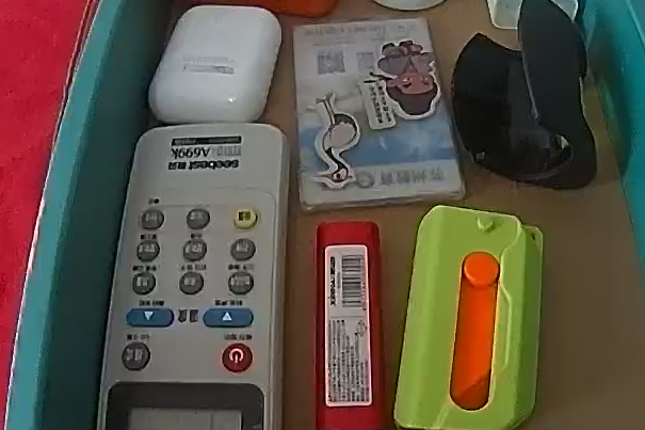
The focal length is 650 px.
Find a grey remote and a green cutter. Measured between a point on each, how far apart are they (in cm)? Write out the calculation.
Grey remote: at (195, 325), depth ≈ 20.3 cm
Green cutter: at (472, 331), depth ≈ 20.1 cm
Gap across the image ≈ 8.8 cm
Depth gap = 20.3 - 20.1 = 0.2 cm
Straight-line distance = √(gap across the image² + depth gap²) = √(8.8² + 0.2²) = 8.8 cm
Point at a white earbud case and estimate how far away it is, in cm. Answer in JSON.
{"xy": [216, 64], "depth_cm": 24.4}
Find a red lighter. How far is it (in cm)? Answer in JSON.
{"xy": [350, 341], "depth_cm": 20.4}
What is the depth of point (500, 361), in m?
0.193
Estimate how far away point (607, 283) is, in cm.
22.4
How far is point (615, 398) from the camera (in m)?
0.204
